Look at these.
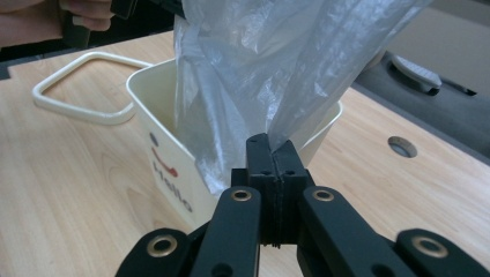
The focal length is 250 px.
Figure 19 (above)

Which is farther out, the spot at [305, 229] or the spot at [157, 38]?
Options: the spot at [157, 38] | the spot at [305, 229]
the spot at [157, 38]

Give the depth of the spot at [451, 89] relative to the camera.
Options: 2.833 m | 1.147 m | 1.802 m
1.802 m

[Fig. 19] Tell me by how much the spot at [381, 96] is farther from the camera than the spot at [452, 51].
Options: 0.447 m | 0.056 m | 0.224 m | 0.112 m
0.447 m

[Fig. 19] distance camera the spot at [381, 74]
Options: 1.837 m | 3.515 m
1.837 m

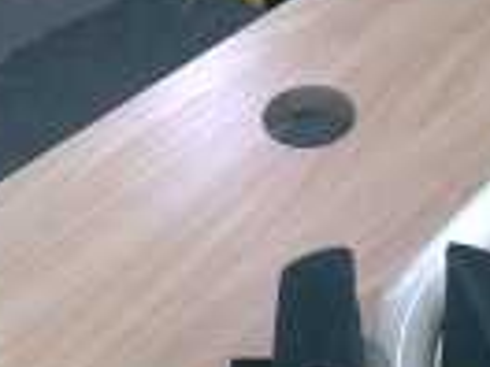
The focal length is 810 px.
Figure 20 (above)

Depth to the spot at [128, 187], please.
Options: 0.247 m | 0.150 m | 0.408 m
0.408 m

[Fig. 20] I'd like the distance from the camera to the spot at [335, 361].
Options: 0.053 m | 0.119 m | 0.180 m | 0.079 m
0.079 m

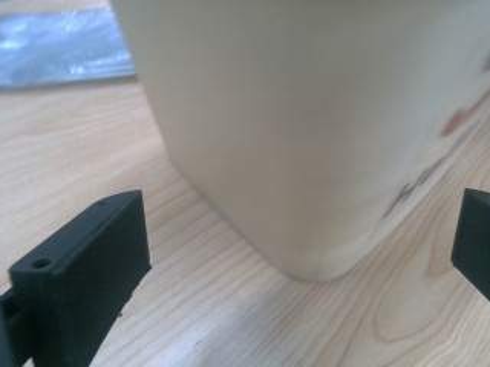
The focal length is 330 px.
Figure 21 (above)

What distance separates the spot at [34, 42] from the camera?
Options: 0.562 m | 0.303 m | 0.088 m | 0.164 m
0.303 m

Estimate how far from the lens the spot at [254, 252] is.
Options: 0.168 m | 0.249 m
0.168 m

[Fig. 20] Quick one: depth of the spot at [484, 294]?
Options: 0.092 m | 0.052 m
0.092 m

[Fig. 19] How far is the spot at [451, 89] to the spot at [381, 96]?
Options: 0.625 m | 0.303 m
0.625 m

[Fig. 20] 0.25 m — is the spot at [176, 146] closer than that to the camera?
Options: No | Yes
No

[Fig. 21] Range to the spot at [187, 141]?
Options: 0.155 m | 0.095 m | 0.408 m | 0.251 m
0.155 m

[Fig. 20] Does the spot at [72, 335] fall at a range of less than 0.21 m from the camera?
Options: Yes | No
No

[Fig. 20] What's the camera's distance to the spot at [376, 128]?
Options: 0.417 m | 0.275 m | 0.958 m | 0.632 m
0.417 m

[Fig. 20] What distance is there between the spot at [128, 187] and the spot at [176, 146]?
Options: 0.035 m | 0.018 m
0.035 m

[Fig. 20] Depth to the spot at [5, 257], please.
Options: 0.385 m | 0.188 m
0.385 m

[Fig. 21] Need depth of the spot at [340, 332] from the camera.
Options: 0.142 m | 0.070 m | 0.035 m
0.142 m

